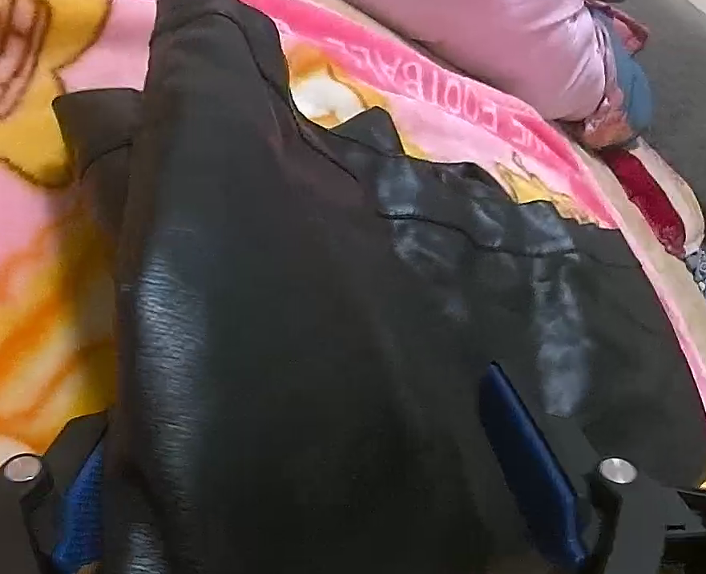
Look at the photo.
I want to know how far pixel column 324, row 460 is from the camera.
About 12.9 cm.
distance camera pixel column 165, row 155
About 13.0 cm.
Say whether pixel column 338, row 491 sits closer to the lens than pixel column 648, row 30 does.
Yes.
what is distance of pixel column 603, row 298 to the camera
About 32.3 cm.
